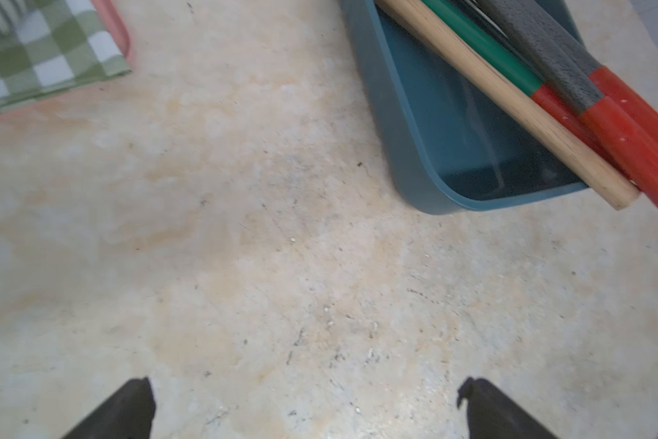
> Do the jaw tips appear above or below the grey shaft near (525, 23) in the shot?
Below.
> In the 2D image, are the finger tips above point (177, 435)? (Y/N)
Y.
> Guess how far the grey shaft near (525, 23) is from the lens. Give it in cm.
30 centimetres.
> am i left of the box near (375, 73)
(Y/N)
Y.
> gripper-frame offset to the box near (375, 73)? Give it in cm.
Right by 7 centimetres, then up by 5 centimetres, then forward by 25 centimetres.
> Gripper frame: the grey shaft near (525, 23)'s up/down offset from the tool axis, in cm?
Up by 9 centimetres.
